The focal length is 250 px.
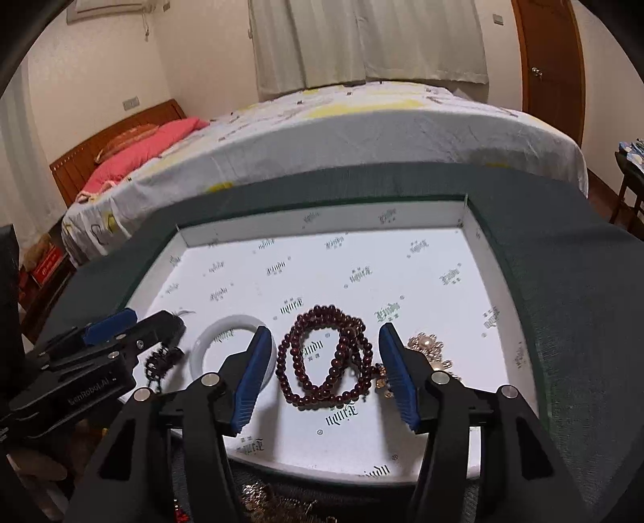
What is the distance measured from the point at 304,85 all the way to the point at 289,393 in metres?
1.893

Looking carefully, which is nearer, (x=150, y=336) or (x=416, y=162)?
(x=150, y=336)

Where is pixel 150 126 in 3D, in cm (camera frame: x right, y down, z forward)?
(-107.6, -88.7, 104.2)

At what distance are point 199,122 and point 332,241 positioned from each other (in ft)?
5.322

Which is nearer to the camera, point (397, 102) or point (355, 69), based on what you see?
point (397, 102)

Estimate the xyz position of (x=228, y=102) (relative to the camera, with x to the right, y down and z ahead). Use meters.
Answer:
(-0.792, -1.379, 1.572)

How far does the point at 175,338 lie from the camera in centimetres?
17.7

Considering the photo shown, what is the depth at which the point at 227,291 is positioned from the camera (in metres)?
0.214

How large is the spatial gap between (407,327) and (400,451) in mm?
81

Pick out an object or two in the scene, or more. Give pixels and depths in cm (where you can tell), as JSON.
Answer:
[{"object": "dark red bead strand", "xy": [322, 361]}, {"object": "tray", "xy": [475, 237], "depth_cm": 18.0}]

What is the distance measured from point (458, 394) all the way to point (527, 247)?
0.654 ft

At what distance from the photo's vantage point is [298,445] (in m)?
0.113

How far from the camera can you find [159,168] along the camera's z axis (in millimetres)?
555

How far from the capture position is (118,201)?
0.588 m

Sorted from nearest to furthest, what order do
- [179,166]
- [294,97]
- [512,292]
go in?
1. [512,292]
2. [179,166]
3. [294,97]

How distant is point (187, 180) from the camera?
507mm

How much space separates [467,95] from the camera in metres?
1.238

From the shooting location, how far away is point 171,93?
1.481 metres
